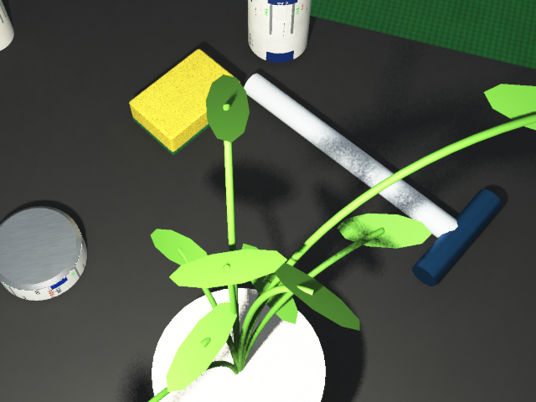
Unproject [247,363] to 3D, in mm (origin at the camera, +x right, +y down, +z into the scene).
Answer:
(-15, 121, 578)

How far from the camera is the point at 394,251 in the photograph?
75.0 centimetres

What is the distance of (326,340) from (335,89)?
0.282 meters

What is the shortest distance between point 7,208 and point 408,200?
1.292ft

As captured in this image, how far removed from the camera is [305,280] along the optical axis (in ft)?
1.294

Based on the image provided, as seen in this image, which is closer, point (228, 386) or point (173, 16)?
point (228, 386)

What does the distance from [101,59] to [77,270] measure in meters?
0.259

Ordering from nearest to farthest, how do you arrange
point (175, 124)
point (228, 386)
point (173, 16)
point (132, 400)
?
point (228, 386), point (132, 400), point (175, 124), point (173, 16)

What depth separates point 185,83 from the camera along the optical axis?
0.798 m

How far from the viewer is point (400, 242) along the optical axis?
469 millimetres

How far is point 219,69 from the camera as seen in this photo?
806 mm

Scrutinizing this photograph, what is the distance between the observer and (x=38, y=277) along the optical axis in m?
0.694

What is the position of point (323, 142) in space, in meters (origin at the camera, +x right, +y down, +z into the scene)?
(0.056, -0.059, 0.782)

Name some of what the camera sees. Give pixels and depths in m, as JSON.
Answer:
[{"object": "sponge", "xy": [177, 102], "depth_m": 0.787}]

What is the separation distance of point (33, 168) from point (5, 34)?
16.8 cm

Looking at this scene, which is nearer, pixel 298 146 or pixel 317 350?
pixel 317 350

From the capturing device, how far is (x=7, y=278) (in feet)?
2.274

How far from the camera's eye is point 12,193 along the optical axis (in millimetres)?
773
